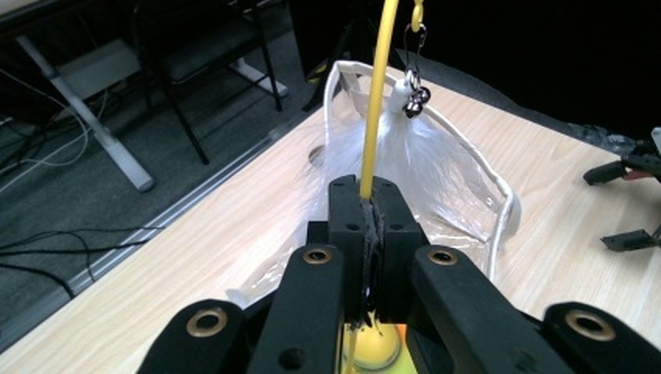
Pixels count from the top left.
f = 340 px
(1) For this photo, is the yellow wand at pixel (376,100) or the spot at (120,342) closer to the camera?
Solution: the yellow wand at pixel (376,100)
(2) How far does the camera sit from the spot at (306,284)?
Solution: 64 millimetres
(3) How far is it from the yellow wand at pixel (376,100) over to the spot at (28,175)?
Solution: 1987 millimetres
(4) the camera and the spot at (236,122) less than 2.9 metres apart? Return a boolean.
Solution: true
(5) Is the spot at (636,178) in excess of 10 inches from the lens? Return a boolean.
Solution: true
